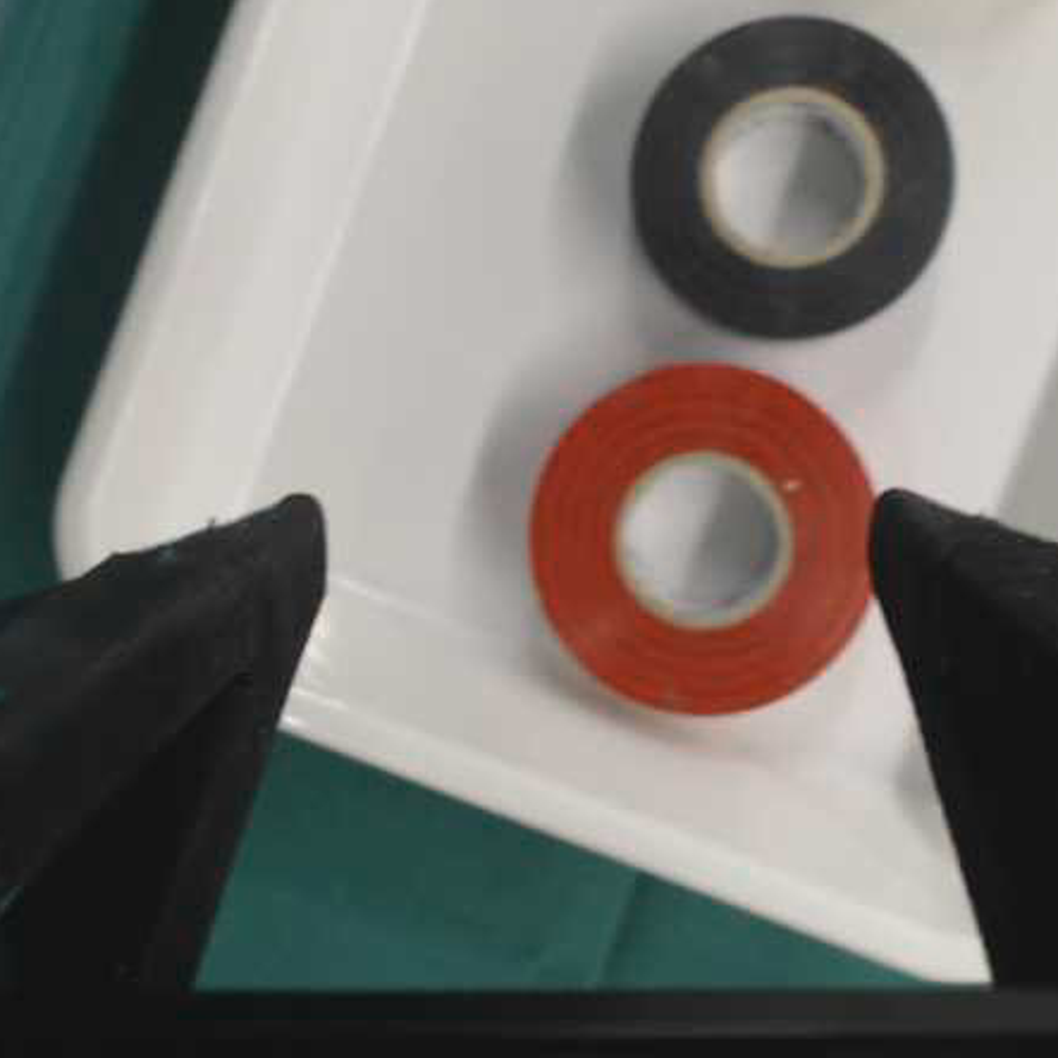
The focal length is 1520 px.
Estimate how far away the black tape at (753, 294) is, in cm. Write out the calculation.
True span ≈ 6.5 cm
Edge pixels: (631, 176), (951, 176)
Span in the image = 951 - 631 = 320 px
Distance from the camera = focal length * true span / span in the image = 1520 * 6.5 / 320 = 30.9 cm
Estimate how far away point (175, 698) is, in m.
0.12
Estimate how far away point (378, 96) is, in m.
0.34
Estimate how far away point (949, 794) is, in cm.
14.0
